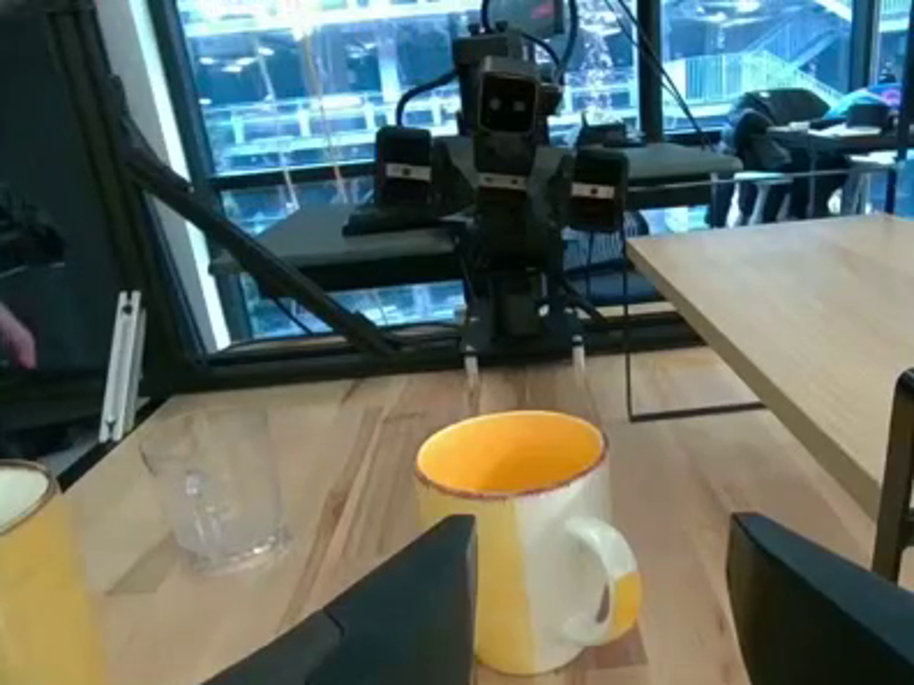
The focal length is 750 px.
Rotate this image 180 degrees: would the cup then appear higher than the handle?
no
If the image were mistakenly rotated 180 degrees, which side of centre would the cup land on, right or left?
right
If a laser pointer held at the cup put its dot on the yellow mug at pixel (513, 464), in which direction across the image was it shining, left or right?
right
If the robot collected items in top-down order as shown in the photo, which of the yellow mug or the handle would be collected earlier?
the yellow mug
